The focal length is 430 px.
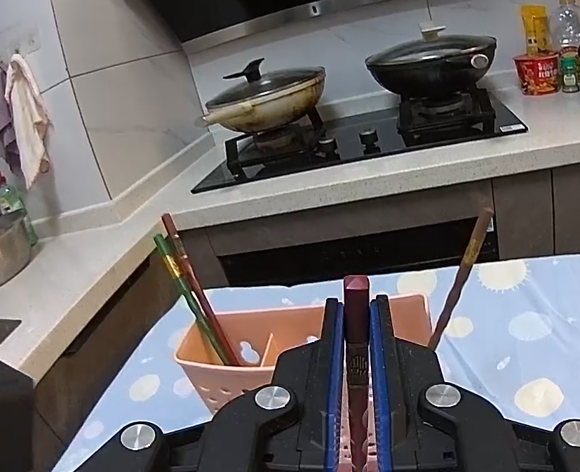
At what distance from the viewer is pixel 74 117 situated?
2.937ft

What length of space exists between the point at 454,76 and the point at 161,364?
0.798m

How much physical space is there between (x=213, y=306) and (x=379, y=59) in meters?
0.682

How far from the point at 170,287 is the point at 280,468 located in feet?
3.002

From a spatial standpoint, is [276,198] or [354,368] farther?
[276,198]

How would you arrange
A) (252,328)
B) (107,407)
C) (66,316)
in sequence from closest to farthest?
1. (252,328)
2. (107,407)
3. (66,316)

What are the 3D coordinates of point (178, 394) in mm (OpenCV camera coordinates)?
(-138, 189, 489)

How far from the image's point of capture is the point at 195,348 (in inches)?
13.60

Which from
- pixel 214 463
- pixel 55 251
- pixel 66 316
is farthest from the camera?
pixel 55 251

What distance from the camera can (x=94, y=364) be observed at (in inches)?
26.96

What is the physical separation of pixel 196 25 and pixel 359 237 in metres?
0.862

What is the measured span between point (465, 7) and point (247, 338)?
3.856 feet

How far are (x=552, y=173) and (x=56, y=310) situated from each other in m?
0.918

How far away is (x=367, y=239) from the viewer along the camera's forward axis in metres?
0.862

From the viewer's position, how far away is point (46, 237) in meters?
1.082

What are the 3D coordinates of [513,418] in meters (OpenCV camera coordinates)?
(0.190, 0.166, 0.324)

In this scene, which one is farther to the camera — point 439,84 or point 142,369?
point 439,84

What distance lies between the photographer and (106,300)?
0.731 m

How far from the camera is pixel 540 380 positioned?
347 millimetres

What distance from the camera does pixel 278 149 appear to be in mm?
1086

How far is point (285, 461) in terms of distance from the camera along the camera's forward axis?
0.069 metres

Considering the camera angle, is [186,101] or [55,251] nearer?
[55,251]

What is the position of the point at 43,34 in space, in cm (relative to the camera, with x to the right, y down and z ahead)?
(-59.7, -44.6, 81.8)
